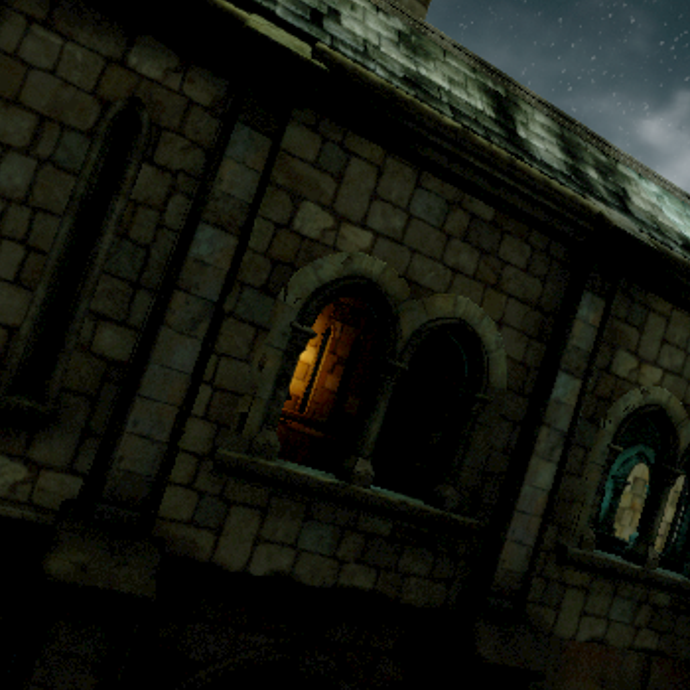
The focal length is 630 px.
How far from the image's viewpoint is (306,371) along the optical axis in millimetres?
17956

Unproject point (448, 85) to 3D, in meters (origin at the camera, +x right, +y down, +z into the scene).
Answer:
(1.14, -2.75, 6.88)

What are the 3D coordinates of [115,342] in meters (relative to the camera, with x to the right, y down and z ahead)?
(-1.80, -0.01, 5.25)

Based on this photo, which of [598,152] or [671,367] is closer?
[671,367]

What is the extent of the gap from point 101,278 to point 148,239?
48cm

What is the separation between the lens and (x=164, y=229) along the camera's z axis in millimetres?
5376

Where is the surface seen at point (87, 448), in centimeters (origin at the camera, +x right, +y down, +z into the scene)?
(-201, 84, 517)

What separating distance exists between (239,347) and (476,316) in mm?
2310

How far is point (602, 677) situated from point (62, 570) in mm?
5722

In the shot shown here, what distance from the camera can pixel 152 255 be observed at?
17.5 feet

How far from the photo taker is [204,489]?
5313 mm

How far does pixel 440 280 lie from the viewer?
238 inches

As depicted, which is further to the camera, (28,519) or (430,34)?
(430,34)

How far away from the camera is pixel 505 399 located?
20.5 ft

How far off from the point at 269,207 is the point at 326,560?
3148mm

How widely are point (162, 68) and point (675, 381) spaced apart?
6.12 meters

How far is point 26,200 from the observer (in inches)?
200

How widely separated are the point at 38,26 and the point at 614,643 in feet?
26.3

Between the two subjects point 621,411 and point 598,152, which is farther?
point 598,152

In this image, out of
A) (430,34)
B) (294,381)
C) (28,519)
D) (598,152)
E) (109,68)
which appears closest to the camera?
(28,519)

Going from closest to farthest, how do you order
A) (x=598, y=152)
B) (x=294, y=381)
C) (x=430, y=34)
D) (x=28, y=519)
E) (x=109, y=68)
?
(x=28, y=519) < (x=109, y=68) < (x=430, y=34) < (x=598, y=152) < (x=294, y=381)

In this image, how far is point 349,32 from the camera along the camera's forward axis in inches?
251

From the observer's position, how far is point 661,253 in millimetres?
6250
